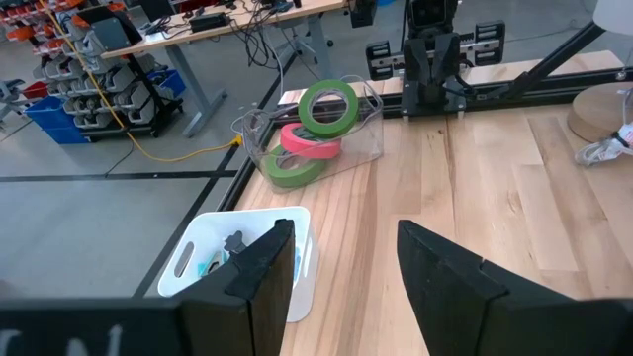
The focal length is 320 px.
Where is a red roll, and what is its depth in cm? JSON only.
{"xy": [300, 142], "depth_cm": 59.2}
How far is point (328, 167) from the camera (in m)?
0.61
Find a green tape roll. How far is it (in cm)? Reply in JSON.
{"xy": [330, 130], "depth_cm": 61.0}
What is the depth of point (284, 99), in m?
0.89
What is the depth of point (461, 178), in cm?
52.4
